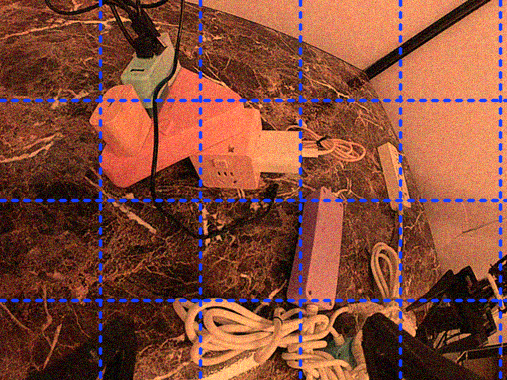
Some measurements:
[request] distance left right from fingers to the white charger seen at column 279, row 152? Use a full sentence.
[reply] I need to move sideways to line up with the white charger seen at column 279, row 152, and the move is 2.7 centimetres to the right.
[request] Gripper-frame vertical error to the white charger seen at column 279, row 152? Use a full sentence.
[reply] The end-effector-frame vertical offset from the gripper line to the white charger seen at column 279, row 152 comes out to 1.7 centimetres up.
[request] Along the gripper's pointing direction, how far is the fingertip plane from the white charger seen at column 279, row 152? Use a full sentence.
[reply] The gripper's remaining advance to be level with the white charger seen at column 279, row 152 is 18.6 centimetres.
